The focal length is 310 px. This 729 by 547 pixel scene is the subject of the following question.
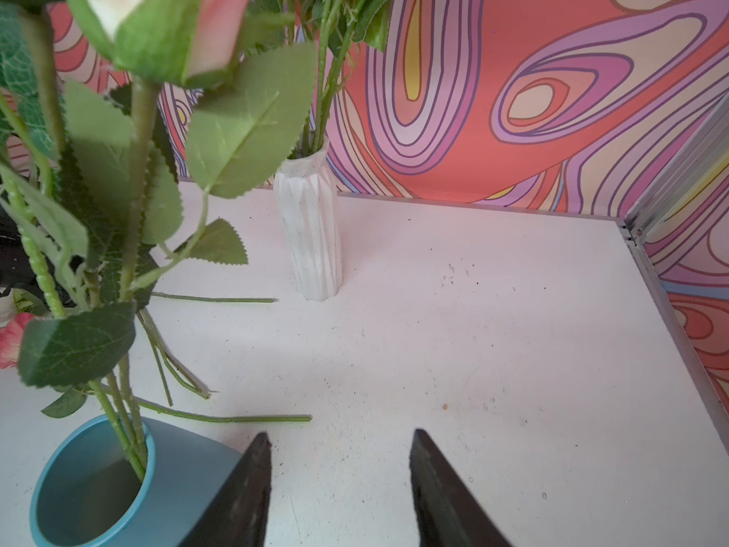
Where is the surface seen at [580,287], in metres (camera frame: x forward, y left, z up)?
(0.533, -0.349, -0.022)

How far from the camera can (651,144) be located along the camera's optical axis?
0.55 meters

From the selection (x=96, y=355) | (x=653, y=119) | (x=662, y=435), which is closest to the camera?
(x=96, y=355)

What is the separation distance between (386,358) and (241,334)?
0.749 feet

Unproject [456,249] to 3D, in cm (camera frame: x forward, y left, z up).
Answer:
(58.2, -16.6, 4.2)

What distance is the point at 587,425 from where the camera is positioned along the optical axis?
16.09 inches

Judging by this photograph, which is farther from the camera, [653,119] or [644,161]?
[644,161]

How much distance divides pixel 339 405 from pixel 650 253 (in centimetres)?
61.1

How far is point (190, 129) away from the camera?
3.81 inches

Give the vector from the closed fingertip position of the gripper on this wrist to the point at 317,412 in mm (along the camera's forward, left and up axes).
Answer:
(310, 57, -123)

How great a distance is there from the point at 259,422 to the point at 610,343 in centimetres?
50.8

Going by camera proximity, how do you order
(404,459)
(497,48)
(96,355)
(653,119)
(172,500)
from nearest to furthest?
1. (96,355)
2. (172,500)
3. (404,459)
4. (497,48)
5. (653,119)

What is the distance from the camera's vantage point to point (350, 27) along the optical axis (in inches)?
9.30

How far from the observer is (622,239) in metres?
0.60

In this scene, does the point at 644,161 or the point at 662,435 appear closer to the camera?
the point at 662,435

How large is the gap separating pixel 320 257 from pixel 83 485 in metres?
0.32

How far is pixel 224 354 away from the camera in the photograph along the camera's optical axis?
17.67 inches

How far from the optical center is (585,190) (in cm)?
62.4

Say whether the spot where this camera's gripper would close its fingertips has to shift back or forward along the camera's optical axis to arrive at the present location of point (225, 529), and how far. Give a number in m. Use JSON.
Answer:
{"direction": "back", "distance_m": 0.038}

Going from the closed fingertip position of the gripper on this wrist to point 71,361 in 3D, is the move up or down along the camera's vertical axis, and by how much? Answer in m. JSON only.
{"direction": "up", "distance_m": 0.022}

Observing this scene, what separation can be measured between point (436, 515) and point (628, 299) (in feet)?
1.95

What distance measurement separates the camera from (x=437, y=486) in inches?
2.93

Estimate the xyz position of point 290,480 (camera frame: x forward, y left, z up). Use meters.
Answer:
(0.359, 0.090, -0.230)

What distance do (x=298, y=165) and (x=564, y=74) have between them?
452 mm

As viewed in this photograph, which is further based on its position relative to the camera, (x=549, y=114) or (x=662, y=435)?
(x=549, y=114)

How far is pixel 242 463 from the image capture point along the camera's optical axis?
2.90 inches

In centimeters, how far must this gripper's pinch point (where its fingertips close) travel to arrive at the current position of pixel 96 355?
9.3
